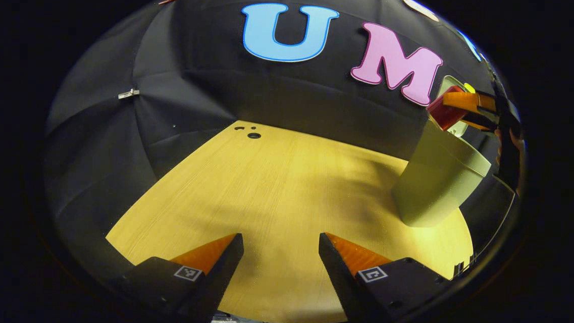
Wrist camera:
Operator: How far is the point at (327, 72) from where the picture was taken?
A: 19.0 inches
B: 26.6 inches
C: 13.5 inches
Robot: A
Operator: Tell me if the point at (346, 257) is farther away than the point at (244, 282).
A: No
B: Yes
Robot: A
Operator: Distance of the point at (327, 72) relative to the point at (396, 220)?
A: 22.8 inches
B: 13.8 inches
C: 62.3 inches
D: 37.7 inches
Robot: A
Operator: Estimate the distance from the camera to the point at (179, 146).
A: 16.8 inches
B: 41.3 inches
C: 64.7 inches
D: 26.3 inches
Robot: D
